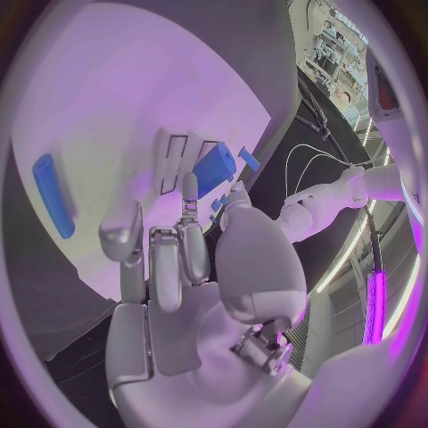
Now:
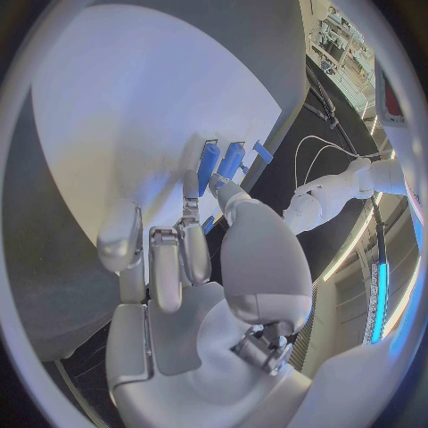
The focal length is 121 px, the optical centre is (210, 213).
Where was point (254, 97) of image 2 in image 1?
[237, 97]
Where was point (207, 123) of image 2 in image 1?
[178, 121]
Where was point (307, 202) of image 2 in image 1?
[297, 213]
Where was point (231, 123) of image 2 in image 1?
[209, 124]
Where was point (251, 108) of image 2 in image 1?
[233, 109]
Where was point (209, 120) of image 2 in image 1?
[180, 118]
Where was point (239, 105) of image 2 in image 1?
[218, 104]
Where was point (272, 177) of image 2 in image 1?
[263, 189]
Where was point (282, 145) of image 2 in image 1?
[273, 157]
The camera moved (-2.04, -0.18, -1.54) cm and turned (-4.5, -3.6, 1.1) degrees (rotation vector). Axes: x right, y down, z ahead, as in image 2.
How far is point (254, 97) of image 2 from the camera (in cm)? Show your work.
In image 1: (237, 97)
Lens distortion: too large to triangulate
Depth ≈ 12.4 cm
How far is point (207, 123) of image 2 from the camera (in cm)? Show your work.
In image 1: (178, 121)
Lens distortion: too large to triangulate
Depth ≈ 10.3 cm
